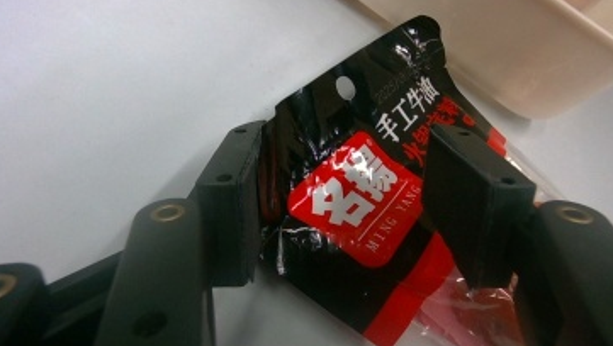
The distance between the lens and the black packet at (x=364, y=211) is 10.4 centimetres.
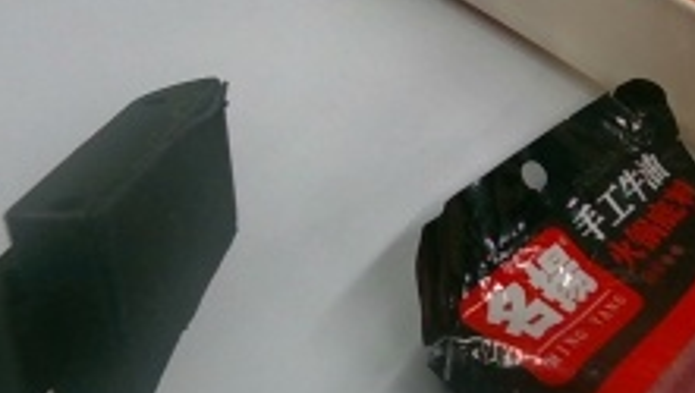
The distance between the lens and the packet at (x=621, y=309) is 16.6 centimetres.
